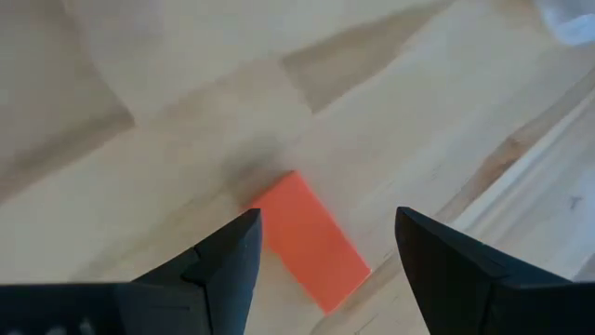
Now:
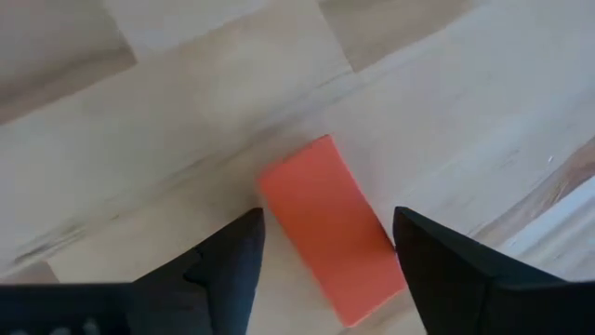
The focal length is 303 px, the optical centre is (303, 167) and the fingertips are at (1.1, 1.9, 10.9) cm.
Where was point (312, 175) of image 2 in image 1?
[287, 204]
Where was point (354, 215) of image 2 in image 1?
[324, 230]
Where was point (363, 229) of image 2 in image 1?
[332, 239]
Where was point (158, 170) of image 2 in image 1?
[159, 211]
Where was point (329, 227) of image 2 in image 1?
[306, 241]
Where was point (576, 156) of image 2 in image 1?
[489, 161]
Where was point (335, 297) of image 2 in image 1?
[315, 292]
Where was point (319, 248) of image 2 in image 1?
[300, 258]
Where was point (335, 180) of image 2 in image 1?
[305, 206]
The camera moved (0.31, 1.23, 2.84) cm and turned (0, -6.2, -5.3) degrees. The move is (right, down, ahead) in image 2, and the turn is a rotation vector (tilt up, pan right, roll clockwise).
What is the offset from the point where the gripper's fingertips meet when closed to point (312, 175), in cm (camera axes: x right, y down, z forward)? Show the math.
Same point in image 1: (287, 204)
Lens distortion: small
With the camera's turn undone = (287, 204) rotated by (0, 6.2, 5.3) degrees = (316, 204)
Disparity in y = 204 - 175 = 29 px
Pixels from centre = 204 - 167 = 37 px
Depth = (focal length × move down - pixels from centre × move ahead) / disparity = (303 × 1.23 - 37 × 2.84) / 29 = (372.69 - 105.08) / 29 = 267.61 / 29 = 9.2 cm
Right of the camera = (x - centre x) × depth / focal length = (312 - 303) × 9.2 / 303 = 0.3 cm
Down from the camera = (y - centre y) × depth / focal length = (175 - 167) × 9.2 / 303 = 0.2 cm
Offset = (right, down, depth) - fingertips = (0.3, 0.2, 9.2) - (1.1, 1.9, 10.9) = (-0.8, -1.7, -1.7) cm
Would the fingertips close on that exact spot? no
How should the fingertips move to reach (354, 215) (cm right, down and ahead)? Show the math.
Same point in image 1: (324, 230)
Lens distortion: small
With the camera's turn undone = (324, 230) rotated by (0, 6.2, 5.3) degrees = (351, 234)
Disparity in y = 234 - 215 = 19 px
Pixels from centre = 234 - 167 = 67 px
Depth = (focal length × move down - pixels from centre × move ahead) / disparity = (303 × 1.23 - 67 × 2.84) / 19 = (372.69 - 190.28) / 19 = 182.41 / 19 = 9.6 cm
Right of the camera = (x - centre x) × depth / focal length = (354 - 303) × 9.6 / 303 = 1.6 cm
Down from the camera = (y - centre y) × depth / focal length = (215 - 167) × 9.6 / 303 = 1.5 cm
Offset = (right, down, depth) - fingertips = (1.6, 1.5, 9.6) - (1.1, 1.9, 10.9) = (0.5, -0.4, -1.3) cm
Would the fingertips close on that exact spot? yes
